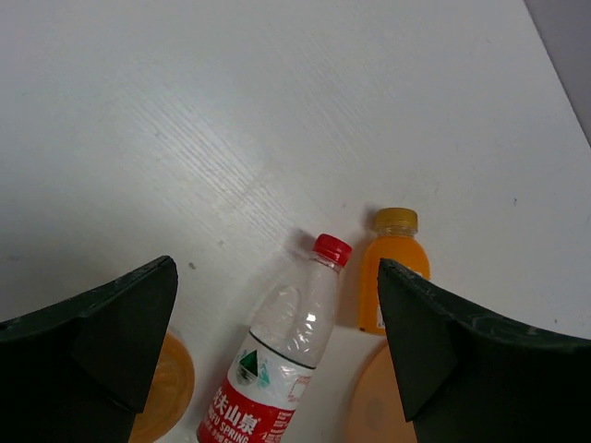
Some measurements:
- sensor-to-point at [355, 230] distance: 14.1 inches
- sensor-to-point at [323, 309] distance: 11.6 inches
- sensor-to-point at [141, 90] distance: 10.6 inches
